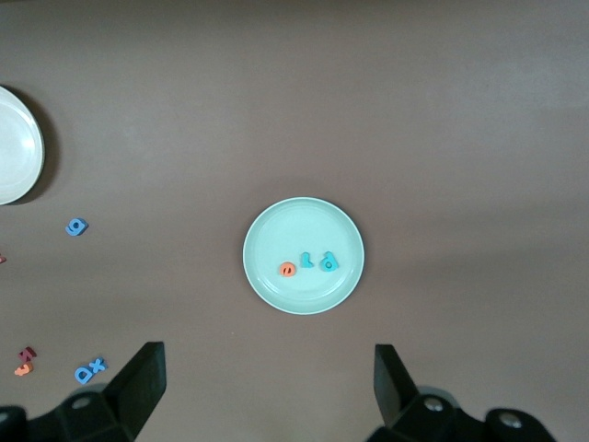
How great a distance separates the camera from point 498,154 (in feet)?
1.85

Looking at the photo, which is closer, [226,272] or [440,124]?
[440,124]

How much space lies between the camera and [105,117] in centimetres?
58.3

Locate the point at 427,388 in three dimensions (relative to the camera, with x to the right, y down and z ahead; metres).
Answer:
(0.235, 0.298, 0.637)

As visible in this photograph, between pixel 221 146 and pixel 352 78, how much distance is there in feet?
0.77

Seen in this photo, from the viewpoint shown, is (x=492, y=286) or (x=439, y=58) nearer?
(x=439, y=58)

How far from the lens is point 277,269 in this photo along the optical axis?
610 millimetres

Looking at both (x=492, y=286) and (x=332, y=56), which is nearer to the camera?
(x=332, y=56)

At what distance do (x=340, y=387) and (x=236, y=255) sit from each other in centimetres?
30.9

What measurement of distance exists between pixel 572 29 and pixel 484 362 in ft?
1.81

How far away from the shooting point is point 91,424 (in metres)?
0.10

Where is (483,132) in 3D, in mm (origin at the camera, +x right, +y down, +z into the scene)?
(296, -143, 560)

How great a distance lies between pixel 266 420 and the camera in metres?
0.67

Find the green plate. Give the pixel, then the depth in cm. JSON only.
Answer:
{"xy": [342, 231], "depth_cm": 59.1}

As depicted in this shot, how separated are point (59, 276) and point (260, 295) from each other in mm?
371

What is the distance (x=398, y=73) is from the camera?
1.808 ft

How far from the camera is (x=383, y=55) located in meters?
0.55

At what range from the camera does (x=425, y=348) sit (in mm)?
628
